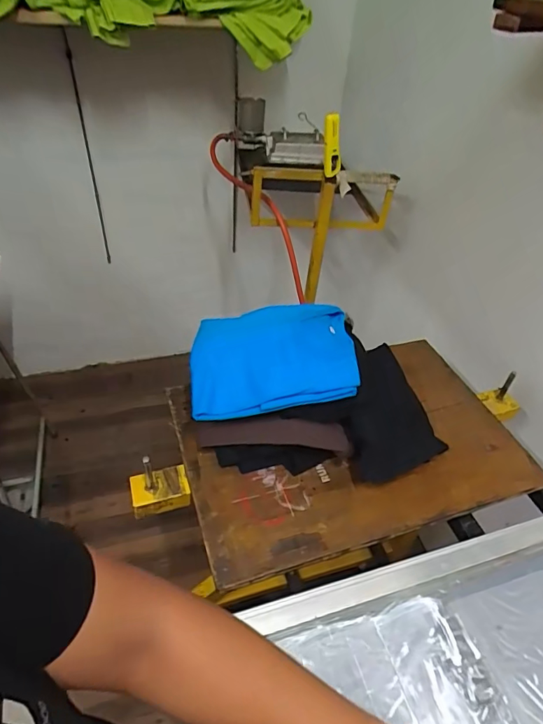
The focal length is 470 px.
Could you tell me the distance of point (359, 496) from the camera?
2.528ft

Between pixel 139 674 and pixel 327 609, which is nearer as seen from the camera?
pixel 139 674

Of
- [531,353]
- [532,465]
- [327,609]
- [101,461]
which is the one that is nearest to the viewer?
[327,609]

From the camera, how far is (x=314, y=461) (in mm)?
800

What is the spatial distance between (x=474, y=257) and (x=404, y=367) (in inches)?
24.32

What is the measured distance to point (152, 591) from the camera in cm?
36.0

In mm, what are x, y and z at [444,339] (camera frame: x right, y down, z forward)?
(586, -77, 1574)

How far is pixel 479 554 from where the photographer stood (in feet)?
2.230

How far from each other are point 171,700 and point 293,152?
1576mm

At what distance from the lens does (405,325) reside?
162.4cm

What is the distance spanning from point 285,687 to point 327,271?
137.0 cm

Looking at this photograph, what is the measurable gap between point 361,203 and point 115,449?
128.4 centimetres

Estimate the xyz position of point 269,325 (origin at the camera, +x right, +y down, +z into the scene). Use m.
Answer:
(-0.004, -0.067, 0.854)

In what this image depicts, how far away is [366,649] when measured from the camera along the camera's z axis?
598mm

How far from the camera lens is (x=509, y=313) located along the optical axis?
143.6 cm

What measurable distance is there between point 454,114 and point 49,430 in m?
1.733

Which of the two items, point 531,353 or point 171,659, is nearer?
point 171,659

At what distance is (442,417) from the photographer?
2.973ft

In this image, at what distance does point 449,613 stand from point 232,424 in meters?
0.428

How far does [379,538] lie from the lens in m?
0.720

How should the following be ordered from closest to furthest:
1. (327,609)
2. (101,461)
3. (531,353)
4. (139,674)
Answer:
(139,674) < (327,609) < (531,353) < (101,461)

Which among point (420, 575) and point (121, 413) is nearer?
point (420, 575)

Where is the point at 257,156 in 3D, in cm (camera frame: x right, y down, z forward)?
(-5.0, -74.8, 169.5)
